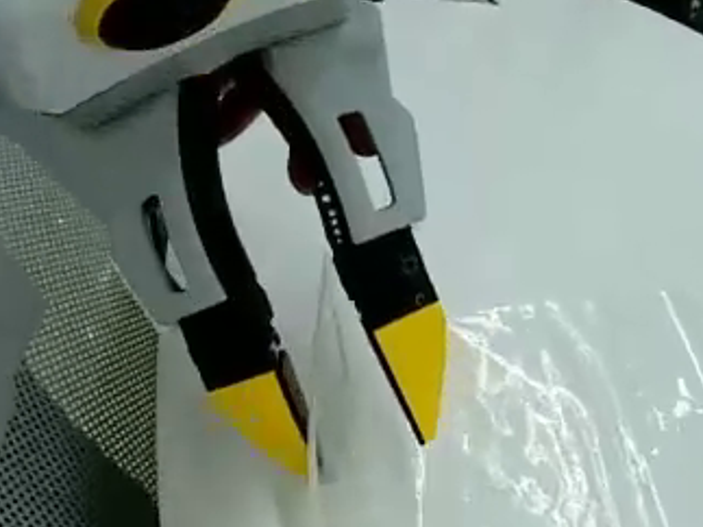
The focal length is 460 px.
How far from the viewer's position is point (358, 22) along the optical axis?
104mm

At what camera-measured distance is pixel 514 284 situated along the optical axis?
0.708 feet

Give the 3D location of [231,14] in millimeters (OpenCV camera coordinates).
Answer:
(-25, -52, 83)

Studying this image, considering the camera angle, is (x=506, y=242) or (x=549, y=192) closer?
(x=506, y=242)

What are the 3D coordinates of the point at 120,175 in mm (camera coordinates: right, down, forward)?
(-60, -25, 109)

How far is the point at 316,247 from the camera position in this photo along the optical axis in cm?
24.6

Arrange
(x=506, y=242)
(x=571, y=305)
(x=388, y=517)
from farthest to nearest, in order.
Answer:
(x=506, y=242) → (x=571, y=305) → (x=388, y=517)

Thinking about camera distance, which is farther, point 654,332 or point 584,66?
point 584,66

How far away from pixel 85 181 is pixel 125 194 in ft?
0.041

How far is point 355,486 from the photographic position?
15.0 centimetres

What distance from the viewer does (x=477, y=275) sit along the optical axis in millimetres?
222

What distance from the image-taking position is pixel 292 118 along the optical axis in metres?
0.115

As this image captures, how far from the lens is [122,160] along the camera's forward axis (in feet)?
0.355

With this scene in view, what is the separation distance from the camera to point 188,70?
9.9 cm

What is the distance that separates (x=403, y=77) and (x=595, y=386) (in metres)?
0.350

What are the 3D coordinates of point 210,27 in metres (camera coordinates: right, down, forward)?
(-0.030, -0.050, 0.084)

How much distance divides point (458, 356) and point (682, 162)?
29.4 cm

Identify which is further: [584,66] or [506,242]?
[584,66]

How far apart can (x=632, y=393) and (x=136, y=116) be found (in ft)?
0.679

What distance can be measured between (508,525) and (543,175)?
0.751 feet

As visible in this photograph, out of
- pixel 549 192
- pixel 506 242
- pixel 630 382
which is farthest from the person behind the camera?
pixel 549 192

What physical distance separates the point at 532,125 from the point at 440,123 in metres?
0.075

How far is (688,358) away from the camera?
0.176m
